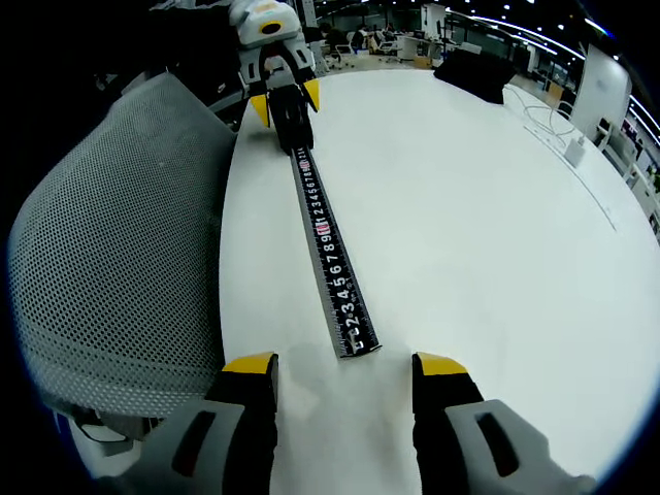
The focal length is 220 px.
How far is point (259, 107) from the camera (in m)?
0.22
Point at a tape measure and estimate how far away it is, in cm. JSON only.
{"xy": [349, 322], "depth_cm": 13.8}
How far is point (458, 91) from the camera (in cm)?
38.9
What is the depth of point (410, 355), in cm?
13.1
